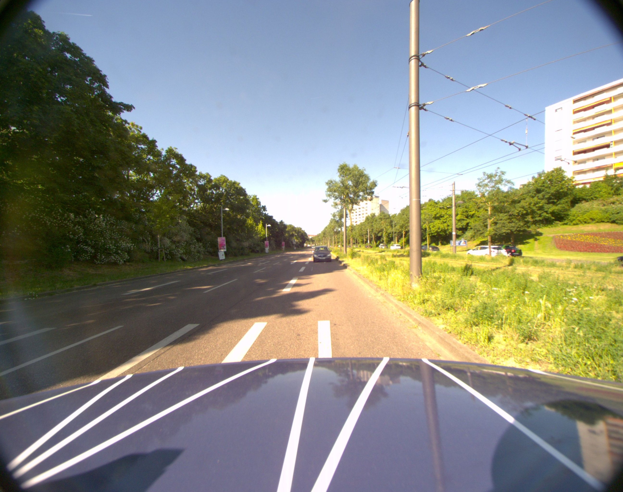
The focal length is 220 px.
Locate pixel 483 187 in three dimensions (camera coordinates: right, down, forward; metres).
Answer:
(15.24, -5.47, 19.50)

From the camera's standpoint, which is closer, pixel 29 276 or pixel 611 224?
pixel 29 276

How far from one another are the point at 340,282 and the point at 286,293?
2.98m

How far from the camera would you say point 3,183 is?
1033cm

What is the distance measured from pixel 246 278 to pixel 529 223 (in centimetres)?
4257

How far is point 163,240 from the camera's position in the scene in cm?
2135

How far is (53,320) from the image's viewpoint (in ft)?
18.5

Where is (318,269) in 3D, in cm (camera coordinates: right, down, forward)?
(41, 147, 1537)

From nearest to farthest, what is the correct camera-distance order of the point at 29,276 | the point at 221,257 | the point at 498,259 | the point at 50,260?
1. the point at 29,276
2. the point at 50,260
3. the point at 498,259
4. the point at 221,257

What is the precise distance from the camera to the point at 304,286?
29.9 ft

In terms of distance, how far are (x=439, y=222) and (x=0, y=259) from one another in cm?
5636

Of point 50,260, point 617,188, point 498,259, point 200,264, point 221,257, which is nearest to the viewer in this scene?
point 50,260

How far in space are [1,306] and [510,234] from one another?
56145mm

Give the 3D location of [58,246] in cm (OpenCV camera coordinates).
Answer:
(-1450, -13, 1246)

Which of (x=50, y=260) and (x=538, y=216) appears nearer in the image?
(x=50, y=260)

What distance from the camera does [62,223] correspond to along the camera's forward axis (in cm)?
1354

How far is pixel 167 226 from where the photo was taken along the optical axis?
19.2 m

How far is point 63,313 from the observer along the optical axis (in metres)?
6.22

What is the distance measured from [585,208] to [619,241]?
9.56 metres

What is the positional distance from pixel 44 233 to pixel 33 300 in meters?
6.71

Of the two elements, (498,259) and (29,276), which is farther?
(498,259)

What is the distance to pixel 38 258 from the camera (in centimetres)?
1194

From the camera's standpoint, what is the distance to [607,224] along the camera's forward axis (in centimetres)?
3158
